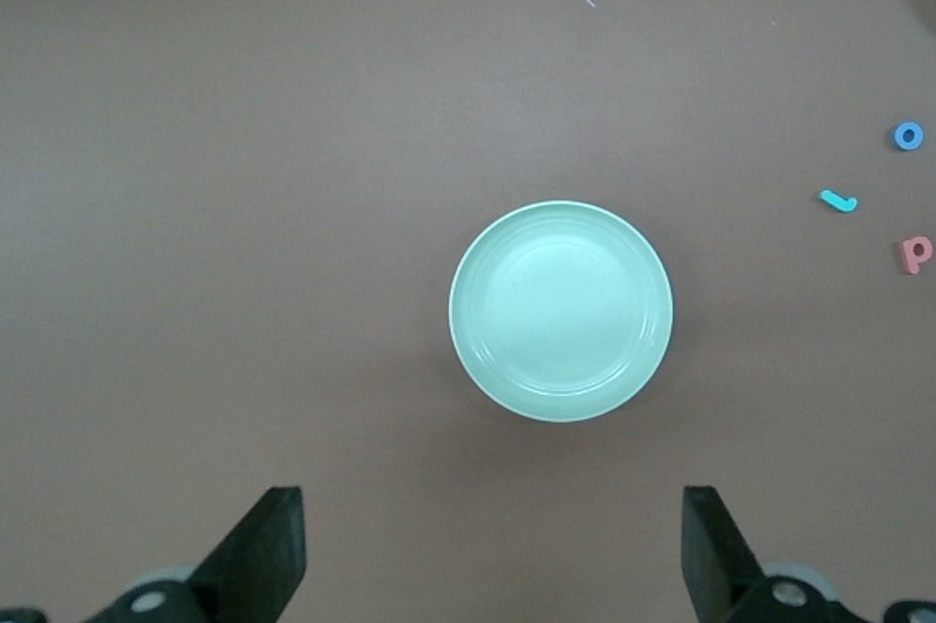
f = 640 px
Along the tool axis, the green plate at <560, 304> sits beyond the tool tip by 42.5 cm.
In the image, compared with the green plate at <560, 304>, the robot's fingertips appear lower.
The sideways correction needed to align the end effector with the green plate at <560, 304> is 3.3 cm right.
